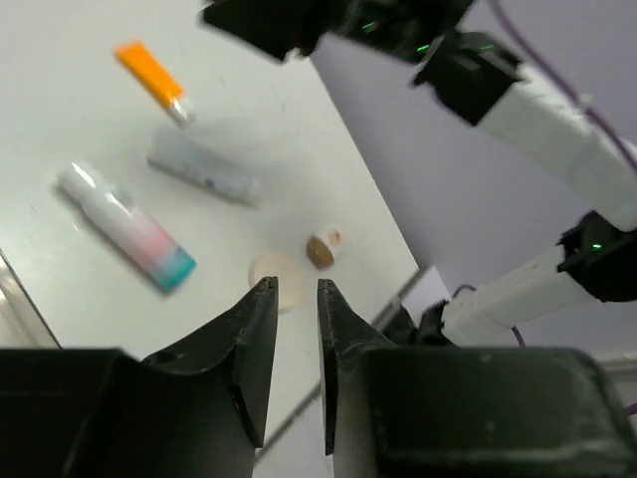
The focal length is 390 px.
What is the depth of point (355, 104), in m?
0.852
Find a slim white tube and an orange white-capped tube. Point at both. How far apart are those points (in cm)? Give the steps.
Slim white tube: pixel (204, 169), depth: about 49.2 cm
Orange white-capped tube: pixel (152, 79), depth: about 50.4 cm
Gap across the image: about 14.0 cm
Depth gap = 50.4 - 49.2 = 1.2 cm
Straight-line distance = sqrt(gap across the image^2 + depth gap^2) = sqrt(14.0^2 + 1.2^2) = 14.1 cm
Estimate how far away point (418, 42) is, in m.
0.358
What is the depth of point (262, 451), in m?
0.463
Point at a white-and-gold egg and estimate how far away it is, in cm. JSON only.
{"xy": [323, 250], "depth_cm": 62.0}
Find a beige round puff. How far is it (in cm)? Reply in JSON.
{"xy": [290, 291], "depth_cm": 57.4}
